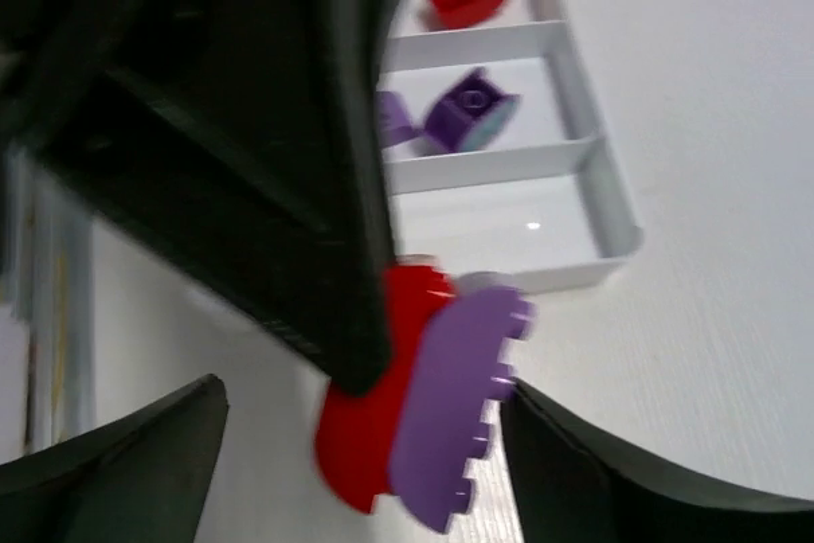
Is more or less of the tray located at column 532, row 207 found on the photo's left half than on its right half?
less

Should a person facing the camera turn right to look at the tray located at column 532, row 207?
no

